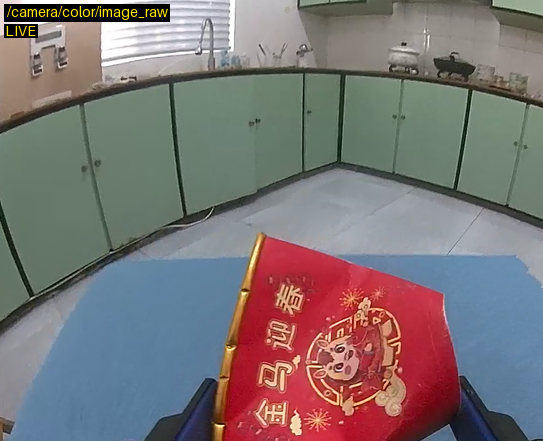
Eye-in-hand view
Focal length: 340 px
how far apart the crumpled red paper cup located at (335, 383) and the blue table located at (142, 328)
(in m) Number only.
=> 0.26
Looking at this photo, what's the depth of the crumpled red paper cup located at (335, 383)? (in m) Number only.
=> 0.10
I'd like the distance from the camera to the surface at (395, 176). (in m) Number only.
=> 2.21
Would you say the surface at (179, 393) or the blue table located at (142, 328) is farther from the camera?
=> blue table located at (142, 328)
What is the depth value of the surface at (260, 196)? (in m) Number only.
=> 2.02
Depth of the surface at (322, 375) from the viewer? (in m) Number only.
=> 0.10
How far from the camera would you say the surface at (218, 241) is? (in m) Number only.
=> 1.54
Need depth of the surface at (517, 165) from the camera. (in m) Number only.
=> 1.57
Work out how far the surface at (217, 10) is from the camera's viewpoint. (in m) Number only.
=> 1.94
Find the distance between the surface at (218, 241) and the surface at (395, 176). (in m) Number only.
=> 1.33
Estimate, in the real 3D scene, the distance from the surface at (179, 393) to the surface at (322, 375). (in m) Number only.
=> 0.18
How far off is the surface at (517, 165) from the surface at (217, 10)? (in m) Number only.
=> 2.10
